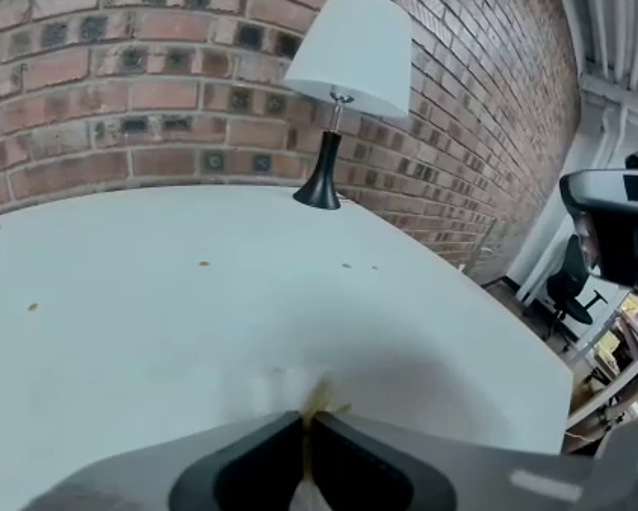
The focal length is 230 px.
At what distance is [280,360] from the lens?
0.132 metres

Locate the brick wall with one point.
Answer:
[112,71]

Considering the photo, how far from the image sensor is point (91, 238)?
7.75 inches

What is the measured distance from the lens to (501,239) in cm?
163.2

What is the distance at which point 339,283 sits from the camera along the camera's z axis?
0.739ft

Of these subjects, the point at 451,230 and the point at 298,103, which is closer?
the point at 298,103

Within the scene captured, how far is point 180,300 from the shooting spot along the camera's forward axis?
0.507 ft

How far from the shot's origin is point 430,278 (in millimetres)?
290

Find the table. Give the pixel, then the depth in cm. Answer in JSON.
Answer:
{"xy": [112, 313], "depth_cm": 12.4}

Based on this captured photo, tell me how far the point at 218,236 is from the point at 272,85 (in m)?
0.345

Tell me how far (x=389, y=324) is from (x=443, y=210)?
0.927 metres

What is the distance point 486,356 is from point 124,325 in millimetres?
307

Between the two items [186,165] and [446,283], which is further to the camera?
[186,165]

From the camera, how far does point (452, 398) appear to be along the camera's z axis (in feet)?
0.440

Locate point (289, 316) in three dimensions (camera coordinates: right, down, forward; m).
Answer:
(-0.022, 0.047, 0.169)

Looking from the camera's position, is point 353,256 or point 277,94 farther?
point 277,94

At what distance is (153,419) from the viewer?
0.079 meters

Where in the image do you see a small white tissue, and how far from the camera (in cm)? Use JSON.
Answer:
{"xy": [274, 392], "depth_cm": 11.6}

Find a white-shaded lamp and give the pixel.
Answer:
[348,62]

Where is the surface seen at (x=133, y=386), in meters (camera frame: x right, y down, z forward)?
(-0.102, 0.068, 0.089)

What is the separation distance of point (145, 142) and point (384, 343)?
47.8 cm
